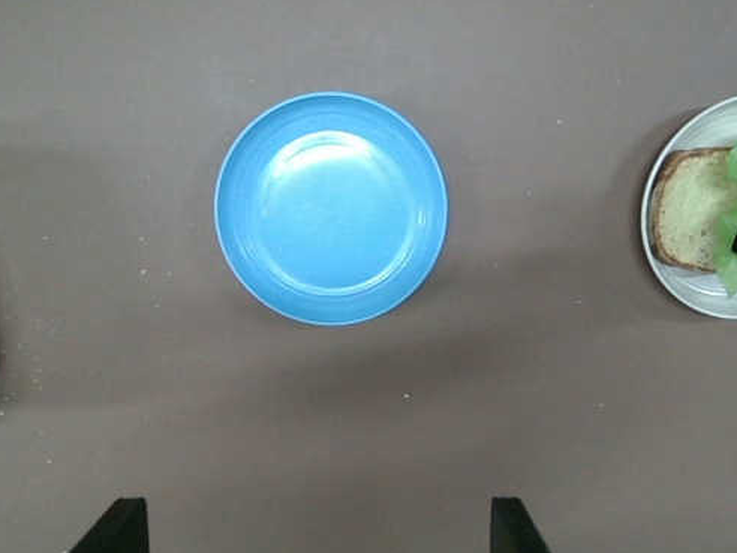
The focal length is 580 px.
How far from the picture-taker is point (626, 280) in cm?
54.9

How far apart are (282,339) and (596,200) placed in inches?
12.47

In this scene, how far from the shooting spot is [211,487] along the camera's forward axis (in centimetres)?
56.7

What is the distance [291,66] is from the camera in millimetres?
499

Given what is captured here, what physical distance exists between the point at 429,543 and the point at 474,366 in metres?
0.194

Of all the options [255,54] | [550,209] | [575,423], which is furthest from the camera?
[575,423]

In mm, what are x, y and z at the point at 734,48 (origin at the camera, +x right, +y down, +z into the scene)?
(321, -200, 515)

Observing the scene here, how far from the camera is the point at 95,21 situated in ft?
1.590

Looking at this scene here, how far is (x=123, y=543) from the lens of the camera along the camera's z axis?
0.434ft

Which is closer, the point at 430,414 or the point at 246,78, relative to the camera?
the point at 246,78

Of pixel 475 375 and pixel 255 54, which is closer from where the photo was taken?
pixel 255 54

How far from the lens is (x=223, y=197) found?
497 mm

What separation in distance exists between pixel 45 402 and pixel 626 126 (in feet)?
1.957

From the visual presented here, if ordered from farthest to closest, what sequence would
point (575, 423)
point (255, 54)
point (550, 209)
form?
point (575, 423) > point (550, 209) > point (255, 54)

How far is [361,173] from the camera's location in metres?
0.511

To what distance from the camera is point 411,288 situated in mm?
518

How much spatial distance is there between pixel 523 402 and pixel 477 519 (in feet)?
0.434

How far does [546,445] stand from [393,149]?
1.070 feet

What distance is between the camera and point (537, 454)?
576mm

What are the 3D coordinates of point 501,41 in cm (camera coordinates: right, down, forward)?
(11.4, -20.2, 50.5)

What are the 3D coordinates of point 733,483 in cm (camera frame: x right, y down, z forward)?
(37.4, 21.2, 59.2)

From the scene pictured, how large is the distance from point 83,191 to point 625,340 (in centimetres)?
52.1
